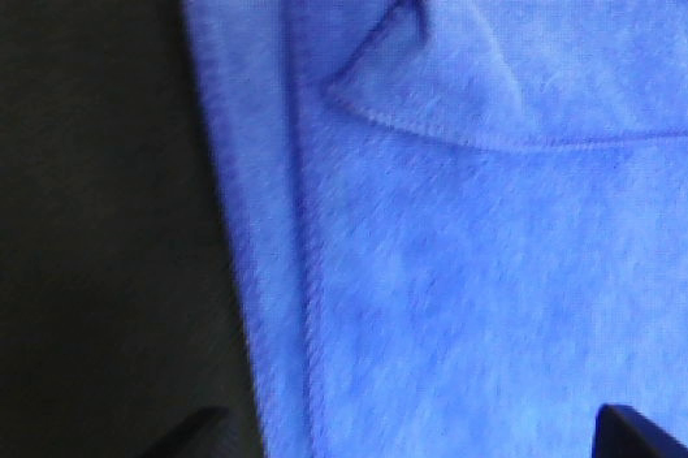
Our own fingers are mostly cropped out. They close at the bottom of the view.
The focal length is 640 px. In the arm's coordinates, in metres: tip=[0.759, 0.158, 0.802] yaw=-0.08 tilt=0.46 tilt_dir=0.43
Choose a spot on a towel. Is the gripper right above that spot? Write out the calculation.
Towel: at (520, 285)
Spot straight below the gripper: (314, 362)
Offset right in the picture ≈ 0.067 m
Offset up in the picture ≈ 0.019 m
Picture right, in the arm's axes = (cos(yaw), sin(yaw)) = (cos(-0.08), sin(-0.08)) = (0.997, -0.080)
Picture up, in the arm's axes = (-sin(yaw), cos(yaw)) = (0.080, 0.997)
Move = offset right × picture right + offset up × picture up = 0.067 × (0.997, -0.080) + 0.019 × (0.080, 0.997) = (0.068, 0.014) m
Target = tip + move = (0.759, 0.158) + (0.068, 0.014) = (0.827, 0.172) m
Length of the move = √(0.068² + 0.014²) = 0.069 m
Lined up (within 0.02 m)? 0.069 ≥ 0.02, so no
